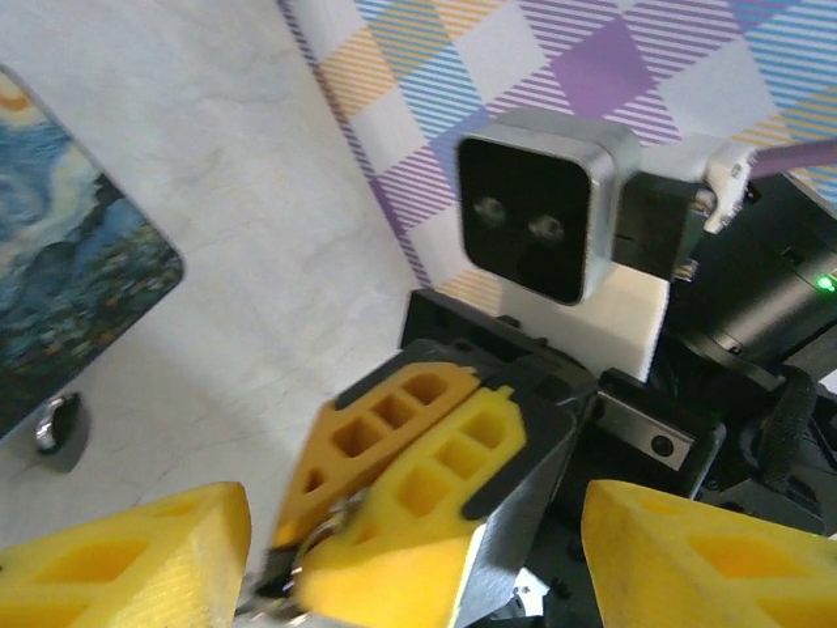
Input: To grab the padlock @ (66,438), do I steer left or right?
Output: Left for the padlock @ (66,438).
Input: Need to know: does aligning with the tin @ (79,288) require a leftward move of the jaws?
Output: Yes
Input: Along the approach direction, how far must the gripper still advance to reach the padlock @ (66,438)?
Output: It's 0.117 m.
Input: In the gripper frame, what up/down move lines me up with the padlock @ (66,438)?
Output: The gripper should go 0.081 m down.
